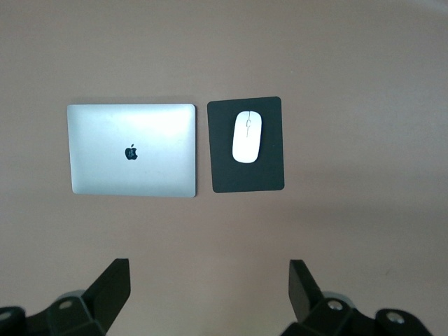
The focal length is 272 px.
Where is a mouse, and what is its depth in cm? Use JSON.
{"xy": [245, 136], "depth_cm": 59.0}
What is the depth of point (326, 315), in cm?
9.9
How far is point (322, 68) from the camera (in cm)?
57.7
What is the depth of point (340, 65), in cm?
57.4
